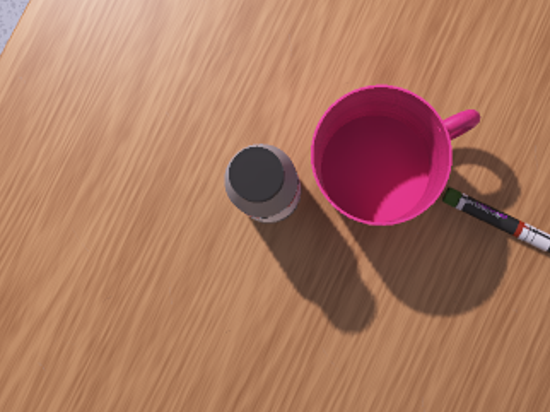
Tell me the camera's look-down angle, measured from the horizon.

84 deg

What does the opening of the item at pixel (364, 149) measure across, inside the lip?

8 cm

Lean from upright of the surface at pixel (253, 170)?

90 deg

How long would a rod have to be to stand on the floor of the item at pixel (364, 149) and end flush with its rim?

7 cm

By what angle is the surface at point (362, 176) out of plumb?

90 deg

